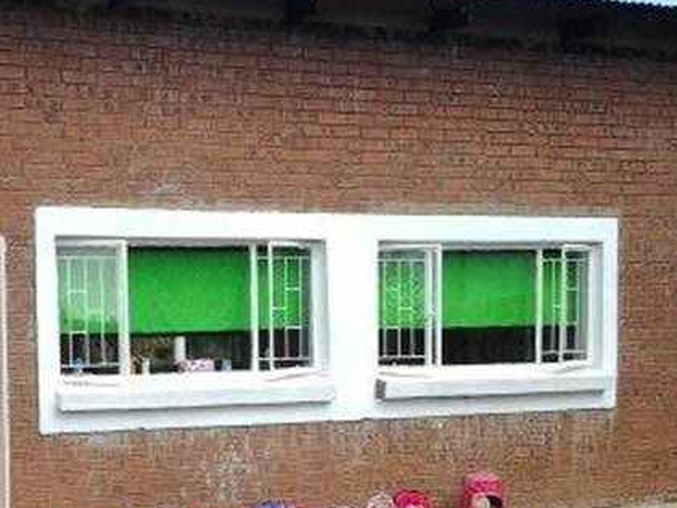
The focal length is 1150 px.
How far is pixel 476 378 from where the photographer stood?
10081 mm

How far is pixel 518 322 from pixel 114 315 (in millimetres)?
3714

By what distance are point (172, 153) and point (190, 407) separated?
2.01m

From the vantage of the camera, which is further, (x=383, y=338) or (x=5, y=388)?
(x=383, y=338)

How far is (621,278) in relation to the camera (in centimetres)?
1074

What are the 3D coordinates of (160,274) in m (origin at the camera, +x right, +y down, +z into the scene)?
(-1.42, 0.16, 9.08)

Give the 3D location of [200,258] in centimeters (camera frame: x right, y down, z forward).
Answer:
(-112, 3, 924)

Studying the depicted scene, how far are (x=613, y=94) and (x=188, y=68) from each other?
4.08 m

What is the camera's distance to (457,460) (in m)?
10.1

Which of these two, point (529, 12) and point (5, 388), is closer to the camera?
point (5, 388)

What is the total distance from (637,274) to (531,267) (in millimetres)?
1084

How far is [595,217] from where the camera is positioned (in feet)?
34.8

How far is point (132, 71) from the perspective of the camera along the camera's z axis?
888cm

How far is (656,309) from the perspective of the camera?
10.9 m

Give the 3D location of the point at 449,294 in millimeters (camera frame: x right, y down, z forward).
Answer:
(976, 362, 10164)

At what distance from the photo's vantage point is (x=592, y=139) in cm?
1061

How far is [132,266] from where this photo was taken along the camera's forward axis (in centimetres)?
899

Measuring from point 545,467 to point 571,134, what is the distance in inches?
119

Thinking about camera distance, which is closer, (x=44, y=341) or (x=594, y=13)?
(x=44, y=341)

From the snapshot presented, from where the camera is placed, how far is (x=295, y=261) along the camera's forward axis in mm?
9579

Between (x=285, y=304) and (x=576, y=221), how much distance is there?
286 centimetres
